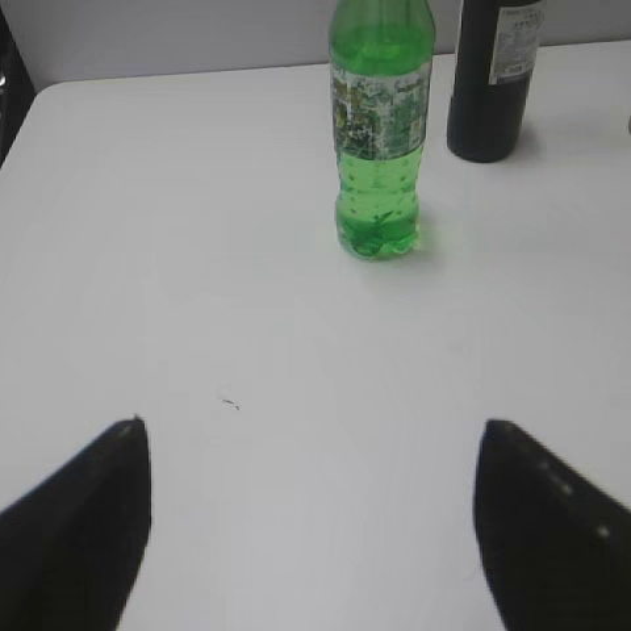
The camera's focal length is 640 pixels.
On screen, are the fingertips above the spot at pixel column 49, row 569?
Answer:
yes
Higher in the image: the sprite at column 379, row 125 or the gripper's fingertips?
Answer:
the sprite at column 379, row 125
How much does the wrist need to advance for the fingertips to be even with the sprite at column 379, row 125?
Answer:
29.7 cm
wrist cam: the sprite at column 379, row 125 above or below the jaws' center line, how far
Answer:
3.4 cm up
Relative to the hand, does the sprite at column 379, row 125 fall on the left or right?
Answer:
right
